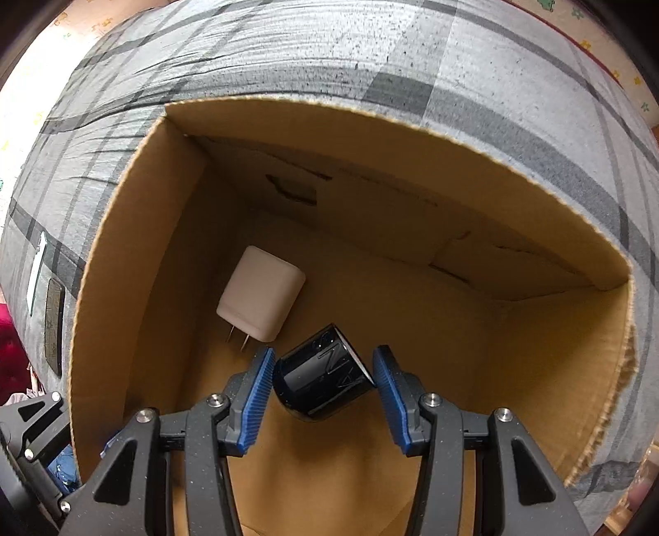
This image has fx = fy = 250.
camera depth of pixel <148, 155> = 8.5 centimeters
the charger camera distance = 14.9 centimeters
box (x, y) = <124, 256>
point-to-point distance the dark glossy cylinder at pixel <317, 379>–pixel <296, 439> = 9.5 centimeters
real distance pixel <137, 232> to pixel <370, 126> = 11.0 centimeters
